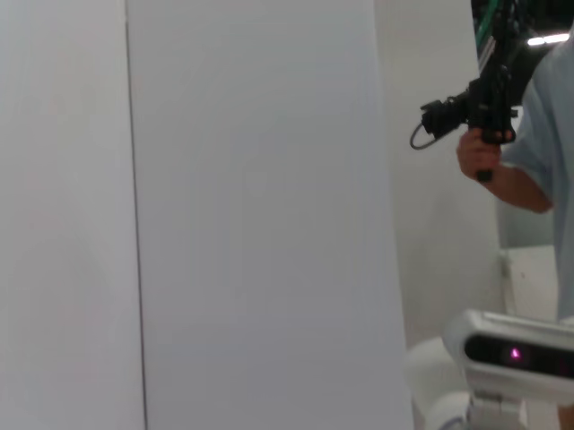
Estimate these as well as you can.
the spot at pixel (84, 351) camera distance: 661 mm
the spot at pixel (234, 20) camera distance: 855 mm
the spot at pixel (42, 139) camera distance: 620 mm
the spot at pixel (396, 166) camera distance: 1678 mm
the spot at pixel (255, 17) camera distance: 854 mm
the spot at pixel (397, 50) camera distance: 1730 mm
